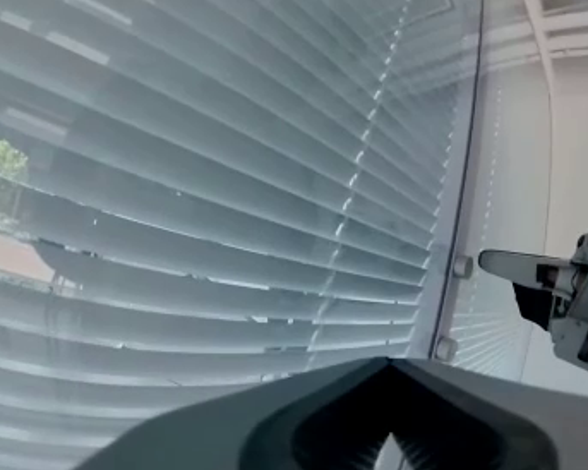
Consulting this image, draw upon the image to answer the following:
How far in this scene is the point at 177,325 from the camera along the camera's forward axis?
159 mm

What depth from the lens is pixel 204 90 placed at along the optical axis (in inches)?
5.96

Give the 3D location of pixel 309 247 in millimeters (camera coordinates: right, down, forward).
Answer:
(12, 10, 204)

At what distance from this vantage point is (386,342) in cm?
26.2

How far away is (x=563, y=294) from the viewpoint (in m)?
0.158

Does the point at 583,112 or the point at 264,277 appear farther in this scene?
the point at 583,112

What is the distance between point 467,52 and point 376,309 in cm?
43.6

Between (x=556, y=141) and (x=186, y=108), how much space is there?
6.089 ft

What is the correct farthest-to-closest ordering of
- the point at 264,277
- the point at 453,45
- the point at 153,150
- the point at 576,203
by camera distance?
the point at 576,203, the point at 453,45, the point at 264,277, the point at 153,150

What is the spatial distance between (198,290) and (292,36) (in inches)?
7.37

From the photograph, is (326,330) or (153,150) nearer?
(153,150)

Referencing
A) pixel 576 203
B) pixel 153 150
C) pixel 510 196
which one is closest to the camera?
pixel 153 150

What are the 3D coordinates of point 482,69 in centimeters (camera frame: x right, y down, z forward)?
(31.7, -31.1, 33.1)

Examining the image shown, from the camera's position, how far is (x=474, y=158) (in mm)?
320

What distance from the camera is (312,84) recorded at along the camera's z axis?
18.7 cm

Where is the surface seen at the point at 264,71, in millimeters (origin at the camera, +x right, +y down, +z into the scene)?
(-26, -111, 167)

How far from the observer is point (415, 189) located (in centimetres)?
26.6

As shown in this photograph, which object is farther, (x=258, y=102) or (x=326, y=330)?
(x=326, y=330)

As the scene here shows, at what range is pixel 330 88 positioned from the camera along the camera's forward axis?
19.5 cm

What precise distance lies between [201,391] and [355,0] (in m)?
0.344

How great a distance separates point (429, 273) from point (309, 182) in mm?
202

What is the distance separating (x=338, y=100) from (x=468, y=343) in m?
0.439

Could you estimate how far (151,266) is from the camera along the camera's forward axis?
0.492 feet
